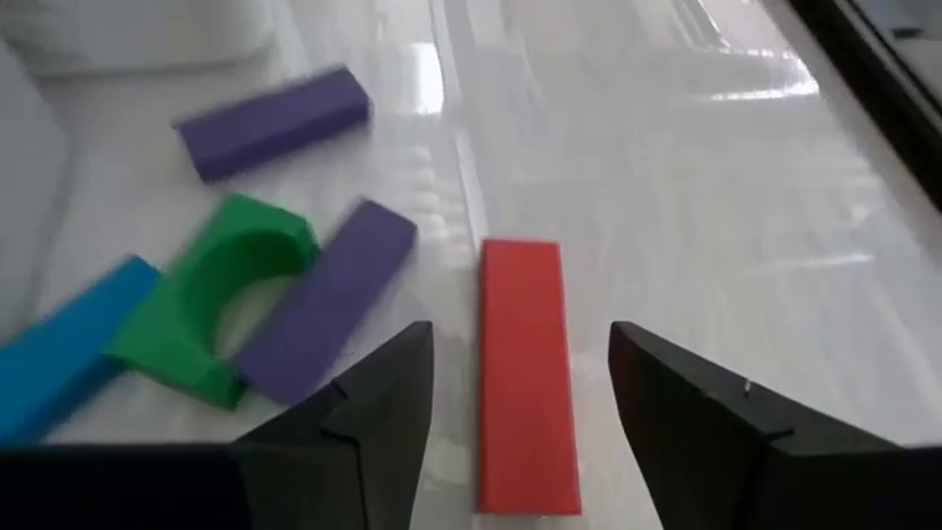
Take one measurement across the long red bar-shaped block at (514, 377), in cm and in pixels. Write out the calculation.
Actual size ≈ 2.9 cm
Endpoints: (482, 377), (568, 377)
Size in the image = 568 − 482 = 86 px
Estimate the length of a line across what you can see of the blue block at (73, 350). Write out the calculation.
Actual size ≈ 2.6 cm
Endpoints: (46, 318), (102, 384)
Size in the image = √((102 − 46)² + (384 − 318)²) = 87 px
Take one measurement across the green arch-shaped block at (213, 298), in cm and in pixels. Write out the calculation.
Actual size ≈ 6.2 cm
Endpoints: (167, 384), (264, 204)
Size in the image = √((264 − 167)² + (384 − 204)²) = 204 px
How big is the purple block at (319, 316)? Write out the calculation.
Actual size ≈ 7.7 cm
Endpoints: (260, 391), (399, 215)
Size in the image = √((399 − 260)² + (391 − 215)²) = 224 px
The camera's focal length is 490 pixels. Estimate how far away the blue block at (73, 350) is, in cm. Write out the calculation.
Depth = focal length × actual size ÷ size in the image = 490 × 2.6 ÷ 87 = 14.6 cm
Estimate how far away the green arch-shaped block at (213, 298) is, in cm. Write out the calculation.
Depth = focal length × actual size ÷ size in the image = 490 × 6.2 ÷ 204 = 14.9 cm
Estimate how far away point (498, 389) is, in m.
0.15
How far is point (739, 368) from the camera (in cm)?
18.3
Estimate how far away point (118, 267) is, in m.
0.16
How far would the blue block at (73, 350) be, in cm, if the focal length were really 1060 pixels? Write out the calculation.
Depth = focal length × actual size ÷ size in the image = 1060 × 2.6 ÷ 87 = 31.7 cm
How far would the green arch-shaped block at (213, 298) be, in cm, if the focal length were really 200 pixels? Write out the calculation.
Depth = focal length × actual size ÷ size in the image = 200 × 6.2 ÷ 204 = 6.1 cm
